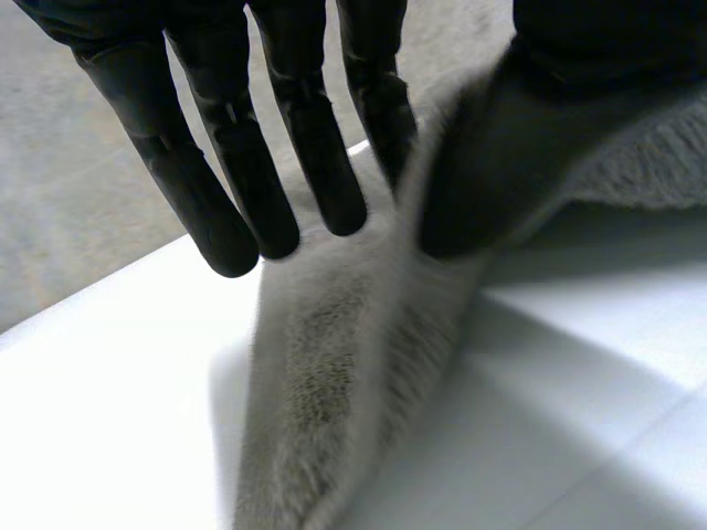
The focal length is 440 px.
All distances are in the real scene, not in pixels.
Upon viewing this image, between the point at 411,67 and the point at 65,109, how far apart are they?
0.434 metres

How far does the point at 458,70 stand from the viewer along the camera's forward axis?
626 millimetres

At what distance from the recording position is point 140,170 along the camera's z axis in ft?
1.707

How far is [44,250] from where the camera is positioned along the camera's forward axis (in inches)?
19.91

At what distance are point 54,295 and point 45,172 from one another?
145 mm

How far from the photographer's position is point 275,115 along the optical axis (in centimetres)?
55.7

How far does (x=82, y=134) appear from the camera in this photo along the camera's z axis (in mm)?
491

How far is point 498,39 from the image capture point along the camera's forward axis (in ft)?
2.091

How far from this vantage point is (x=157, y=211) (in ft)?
1.761

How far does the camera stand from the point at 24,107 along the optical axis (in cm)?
46.8

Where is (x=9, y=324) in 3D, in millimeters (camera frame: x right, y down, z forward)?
(-410, 66, 510)

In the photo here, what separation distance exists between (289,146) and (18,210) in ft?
1.058

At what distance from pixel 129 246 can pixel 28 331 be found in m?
0.147

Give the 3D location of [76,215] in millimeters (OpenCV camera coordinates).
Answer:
(-329, -63, 509)

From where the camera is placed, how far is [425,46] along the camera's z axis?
604 millimetres

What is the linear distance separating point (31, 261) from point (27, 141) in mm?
136

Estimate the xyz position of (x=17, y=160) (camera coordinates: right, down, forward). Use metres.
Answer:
(-0.375, -0.120, 0.477)

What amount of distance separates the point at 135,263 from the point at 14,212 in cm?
13.7
